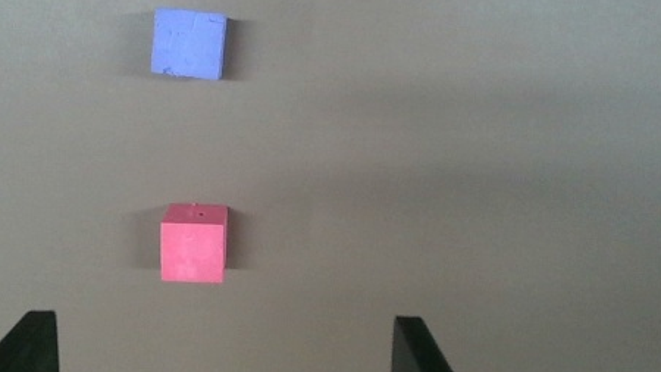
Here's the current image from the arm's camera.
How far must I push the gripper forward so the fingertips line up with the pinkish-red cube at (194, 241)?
37.2 centimeters

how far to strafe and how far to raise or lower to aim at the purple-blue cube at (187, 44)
left 5.7 centimeters, up 11.0 centimeters

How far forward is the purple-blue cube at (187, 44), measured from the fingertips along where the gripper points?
35.5 centimeters

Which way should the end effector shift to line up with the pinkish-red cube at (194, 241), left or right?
left

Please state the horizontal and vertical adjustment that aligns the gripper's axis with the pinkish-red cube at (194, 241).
left 5.4 centimeters, down 7.4 centimeters

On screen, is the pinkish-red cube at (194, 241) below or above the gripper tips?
above

